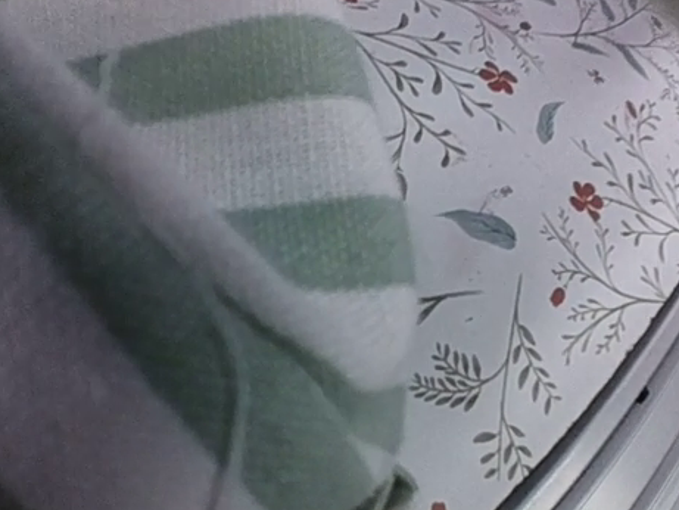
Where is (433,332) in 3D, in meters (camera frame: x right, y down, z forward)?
(0.029, 0.023, 0.149)

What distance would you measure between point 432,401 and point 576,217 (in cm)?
9.8

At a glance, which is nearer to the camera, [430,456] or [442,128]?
[430,456]

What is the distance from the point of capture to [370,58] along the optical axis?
17.9cm

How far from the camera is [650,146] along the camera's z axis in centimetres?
21.7

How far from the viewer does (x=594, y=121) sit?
20.8 cm

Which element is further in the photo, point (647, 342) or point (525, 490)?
point (647, 342)

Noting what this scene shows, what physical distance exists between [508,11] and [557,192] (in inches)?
3.96

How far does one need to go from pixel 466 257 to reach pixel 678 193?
0.14m

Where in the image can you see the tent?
(198, 235)

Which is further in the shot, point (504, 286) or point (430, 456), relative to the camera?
point (504, 286)

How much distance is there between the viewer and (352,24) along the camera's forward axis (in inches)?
7.21

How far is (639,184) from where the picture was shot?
0.20 m

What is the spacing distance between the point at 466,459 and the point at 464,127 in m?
0.12

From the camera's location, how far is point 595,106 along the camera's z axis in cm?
21.1

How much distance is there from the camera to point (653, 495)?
15.2cm

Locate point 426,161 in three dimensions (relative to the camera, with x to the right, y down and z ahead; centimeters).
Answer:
(3.0, -3.2, 17.0)

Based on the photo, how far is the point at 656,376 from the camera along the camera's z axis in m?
0.17
